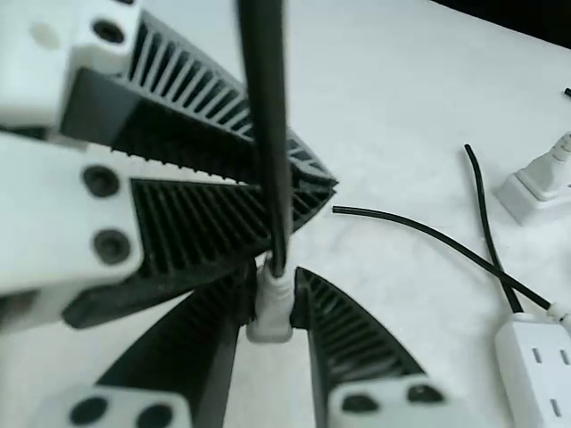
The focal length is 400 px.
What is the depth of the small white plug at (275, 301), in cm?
12.6
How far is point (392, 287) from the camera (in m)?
0.228
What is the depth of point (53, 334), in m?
0.213
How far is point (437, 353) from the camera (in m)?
0.204
